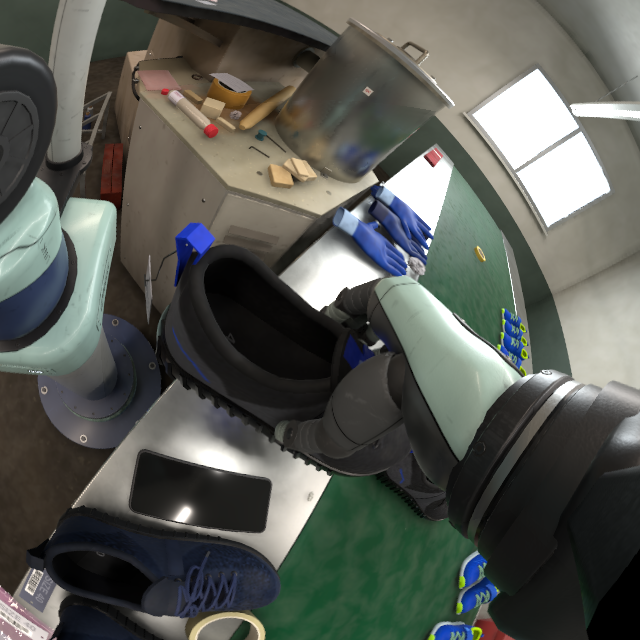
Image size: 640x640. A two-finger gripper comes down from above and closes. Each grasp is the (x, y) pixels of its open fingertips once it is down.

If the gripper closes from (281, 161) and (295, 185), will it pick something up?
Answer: Yes

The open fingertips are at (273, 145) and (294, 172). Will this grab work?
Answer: No

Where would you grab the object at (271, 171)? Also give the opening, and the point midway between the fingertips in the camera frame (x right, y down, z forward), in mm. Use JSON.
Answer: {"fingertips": [[278, 161], [295, 190]], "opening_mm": 88, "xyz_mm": [-69, -296, 519]}

